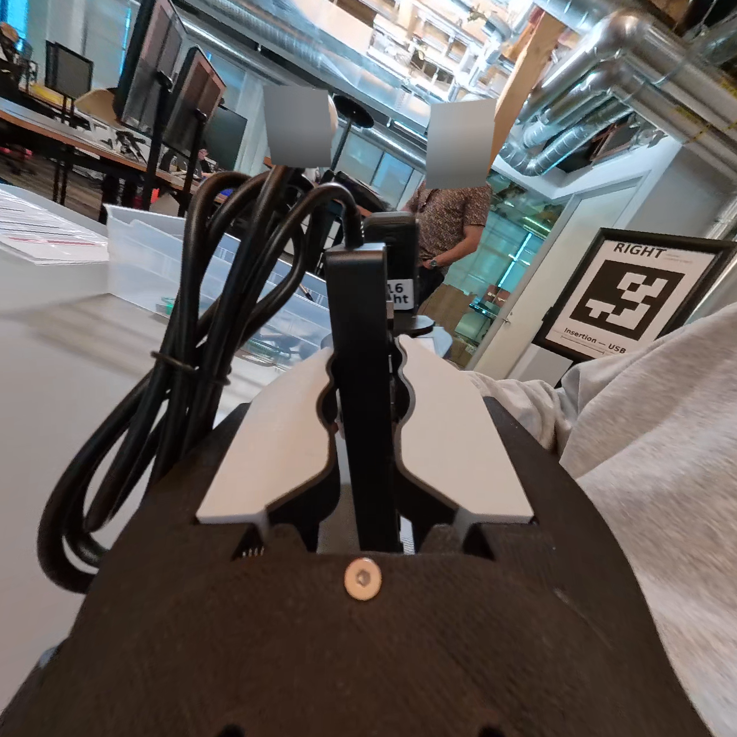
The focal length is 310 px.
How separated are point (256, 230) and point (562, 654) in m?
0.102

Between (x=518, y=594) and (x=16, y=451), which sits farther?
(x=16, y=451)

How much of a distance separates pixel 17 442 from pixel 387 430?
0.222 metres

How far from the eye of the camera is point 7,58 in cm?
238.5

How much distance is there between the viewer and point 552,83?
2194 mm

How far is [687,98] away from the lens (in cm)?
185.1

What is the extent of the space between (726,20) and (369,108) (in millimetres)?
4407

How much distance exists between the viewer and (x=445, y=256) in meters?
2.022

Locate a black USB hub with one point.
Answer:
(357, 303)

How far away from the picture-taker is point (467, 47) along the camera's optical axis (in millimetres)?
3175

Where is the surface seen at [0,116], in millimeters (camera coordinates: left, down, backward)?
(1705, -1165, -1432)

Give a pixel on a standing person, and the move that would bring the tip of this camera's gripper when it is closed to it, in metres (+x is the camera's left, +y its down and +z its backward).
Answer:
(450, 223), offset (-0.529, -0.919, -1.835)

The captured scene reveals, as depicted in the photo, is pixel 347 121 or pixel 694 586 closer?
pixel 694 586

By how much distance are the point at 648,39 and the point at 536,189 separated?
2211 mm

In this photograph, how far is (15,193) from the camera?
1.808 ft

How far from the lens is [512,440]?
0.081 metres

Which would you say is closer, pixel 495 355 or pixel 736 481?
pixel 736 481

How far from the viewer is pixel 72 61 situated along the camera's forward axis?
7.595ft

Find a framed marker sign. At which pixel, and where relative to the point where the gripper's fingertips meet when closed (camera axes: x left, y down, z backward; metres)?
(630, 295), offset (-0.582, -0.153, -0.541)

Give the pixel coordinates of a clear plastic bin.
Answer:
(159,247)

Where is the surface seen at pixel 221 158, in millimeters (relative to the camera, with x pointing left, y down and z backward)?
(2311, -3302, -4868)
